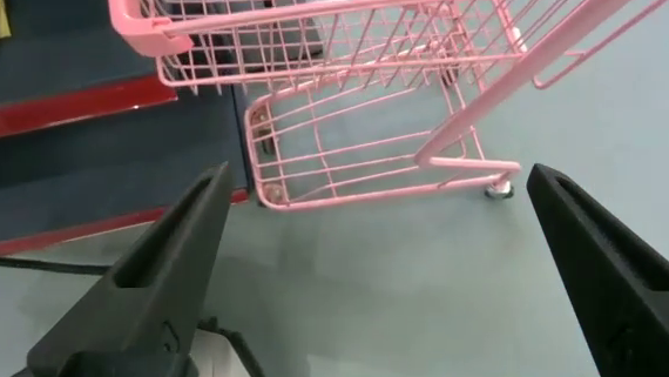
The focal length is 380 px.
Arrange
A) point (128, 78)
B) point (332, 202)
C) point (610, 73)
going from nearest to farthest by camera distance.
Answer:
point (128, 78) < point (332, 202) < point (610, 73)

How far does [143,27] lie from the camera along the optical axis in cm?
28.4

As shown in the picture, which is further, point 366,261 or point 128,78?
point 366,261

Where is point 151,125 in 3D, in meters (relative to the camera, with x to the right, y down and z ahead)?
(-0.435, -0.151, 0.935)

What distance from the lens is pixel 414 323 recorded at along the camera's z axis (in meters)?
0.934

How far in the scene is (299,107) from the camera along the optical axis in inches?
41.71

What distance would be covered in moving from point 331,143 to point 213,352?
0.573m

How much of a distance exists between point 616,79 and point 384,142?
0.724m

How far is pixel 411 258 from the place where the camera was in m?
0.968

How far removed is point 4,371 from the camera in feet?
2.907

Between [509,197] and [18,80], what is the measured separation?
1.011 metres

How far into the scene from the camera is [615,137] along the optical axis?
3.457 feet

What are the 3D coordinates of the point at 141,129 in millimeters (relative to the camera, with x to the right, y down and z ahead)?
(-459, -139, 933)

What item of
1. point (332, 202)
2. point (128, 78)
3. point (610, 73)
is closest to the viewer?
point (128, 78)

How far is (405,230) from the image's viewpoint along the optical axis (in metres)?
0.984

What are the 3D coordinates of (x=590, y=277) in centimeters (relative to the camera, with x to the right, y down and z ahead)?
(6.0, 2.1, 8.8)

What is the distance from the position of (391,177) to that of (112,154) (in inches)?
26.68

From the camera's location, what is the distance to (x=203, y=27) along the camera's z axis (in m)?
0.289

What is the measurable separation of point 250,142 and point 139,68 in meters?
0.397

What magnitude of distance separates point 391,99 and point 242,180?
46.9 cm

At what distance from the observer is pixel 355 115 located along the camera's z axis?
1056mm

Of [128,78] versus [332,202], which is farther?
[332,202]

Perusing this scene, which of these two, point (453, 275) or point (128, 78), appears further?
point (453, 275)
